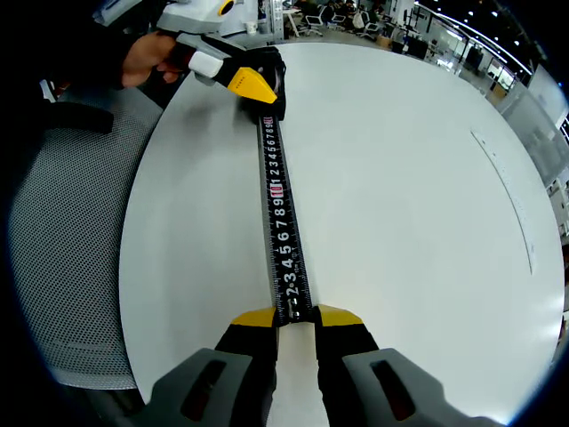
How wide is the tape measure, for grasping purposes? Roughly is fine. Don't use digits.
twenty-three millimetres
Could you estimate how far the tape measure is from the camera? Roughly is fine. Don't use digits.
one hundred eighteen millimetres
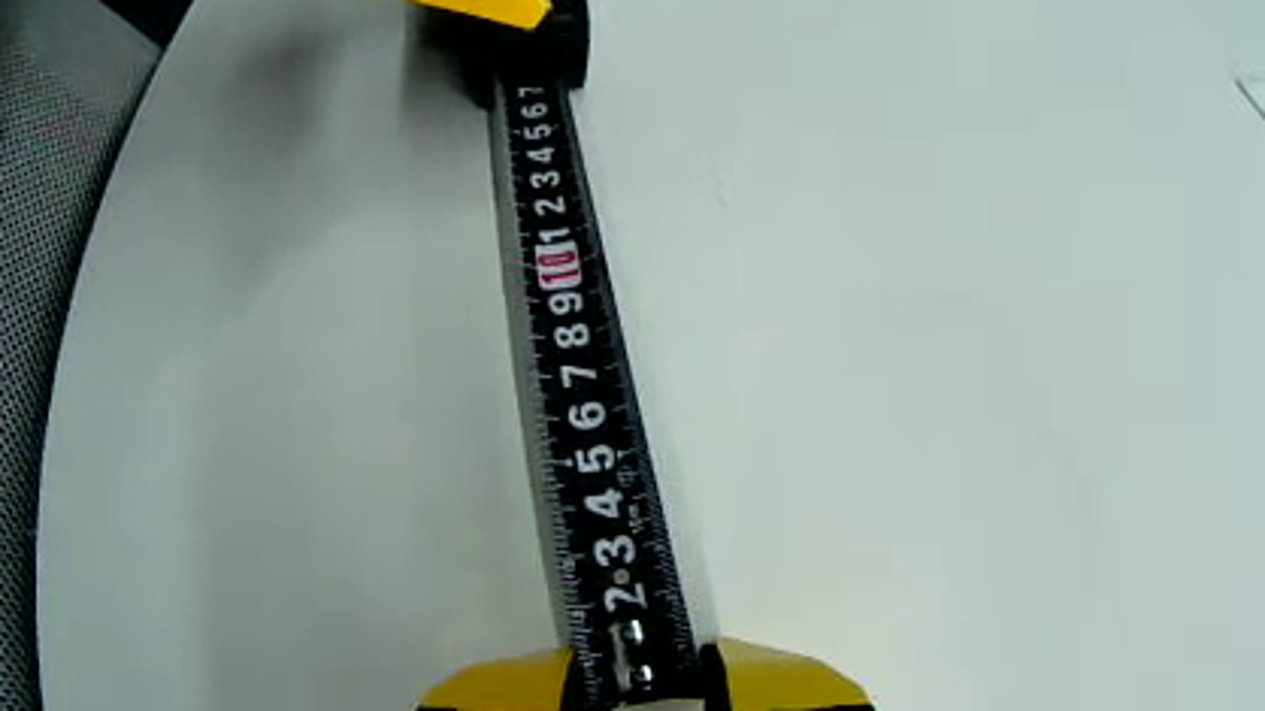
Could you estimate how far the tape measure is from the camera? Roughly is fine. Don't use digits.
one hundred twenty-five millimetres
